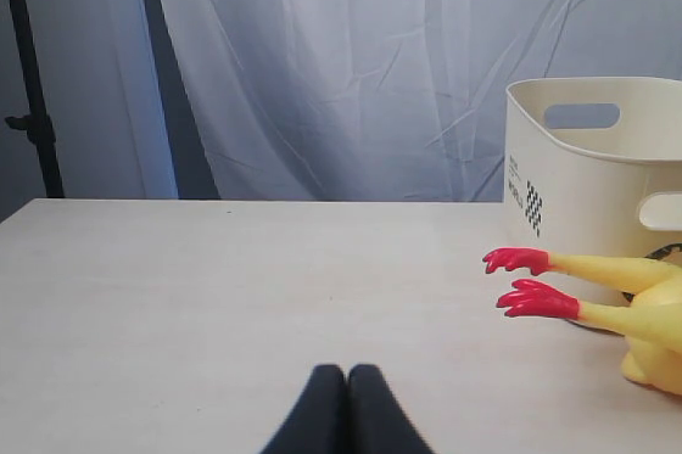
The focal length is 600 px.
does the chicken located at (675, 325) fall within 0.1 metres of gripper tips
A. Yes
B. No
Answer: B
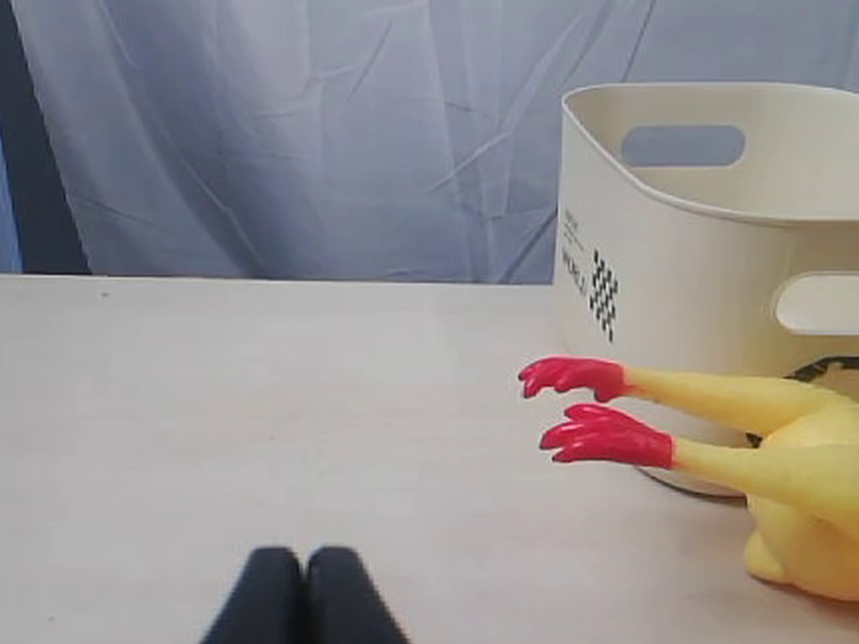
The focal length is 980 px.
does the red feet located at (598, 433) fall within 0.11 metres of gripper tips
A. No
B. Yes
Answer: A
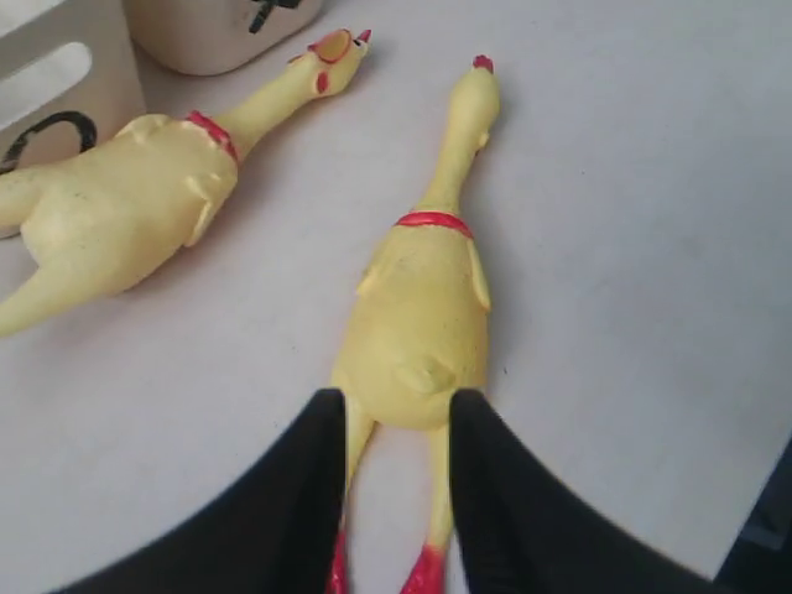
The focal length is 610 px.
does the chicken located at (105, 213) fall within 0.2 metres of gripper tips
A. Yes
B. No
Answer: B
